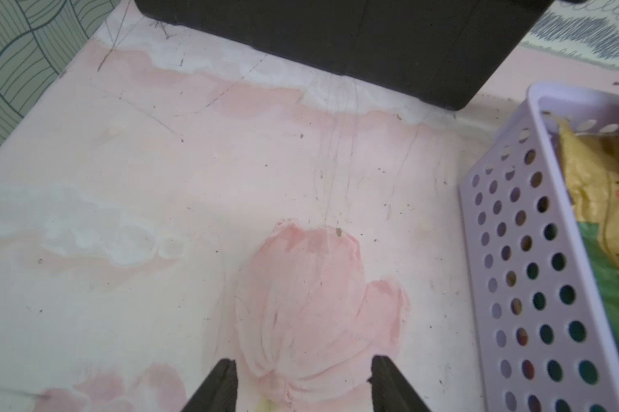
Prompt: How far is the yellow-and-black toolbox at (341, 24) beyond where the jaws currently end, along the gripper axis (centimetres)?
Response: 20.4 centimetres

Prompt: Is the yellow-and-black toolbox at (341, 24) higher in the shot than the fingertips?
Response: yes

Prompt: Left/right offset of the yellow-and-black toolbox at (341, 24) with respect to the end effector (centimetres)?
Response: right by 3.1 centimetres

